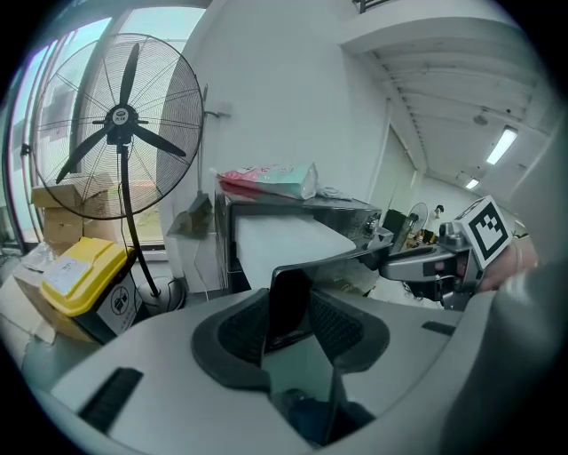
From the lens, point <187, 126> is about 472 mm away.
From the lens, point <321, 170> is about 1173 mm away.
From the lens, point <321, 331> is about 75 mm away.
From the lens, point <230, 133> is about 695 mm away.
